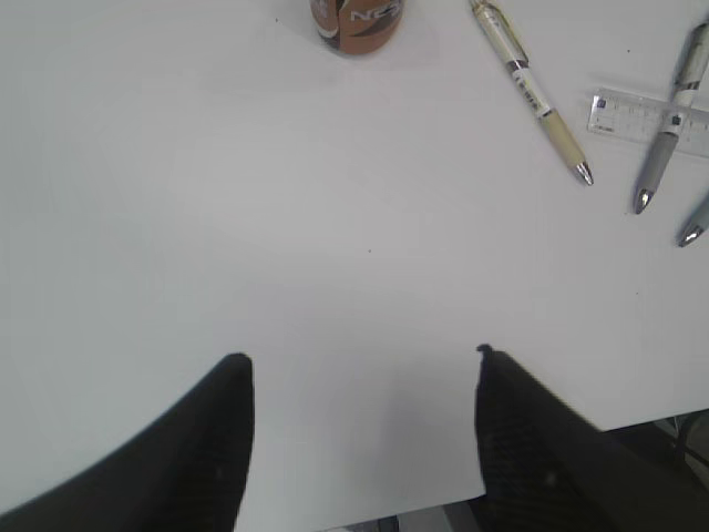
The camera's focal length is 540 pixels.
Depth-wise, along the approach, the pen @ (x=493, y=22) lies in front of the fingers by 11 inches.
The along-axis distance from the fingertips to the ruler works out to 11 inches.
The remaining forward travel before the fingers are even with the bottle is 9 inches.
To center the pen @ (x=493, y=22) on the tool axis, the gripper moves 3 inches right and 3 inches up.
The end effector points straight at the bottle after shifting 0 inches left and 3 inches up.
